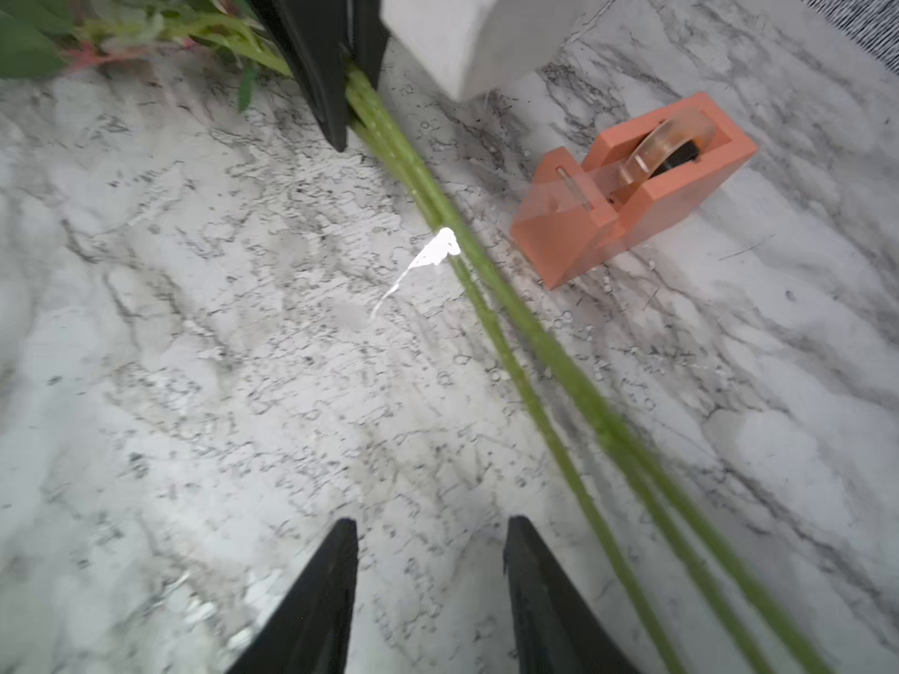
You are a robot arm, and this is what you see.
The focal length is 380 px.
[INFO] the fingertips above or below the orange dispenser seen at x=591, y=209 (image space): Below
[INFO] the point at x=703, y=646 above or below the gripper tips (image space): Below
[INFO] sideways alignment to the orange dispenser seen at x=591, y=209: Right by 7 centimeters
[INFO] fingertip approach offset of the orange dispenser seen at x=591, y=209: 12 centimeters
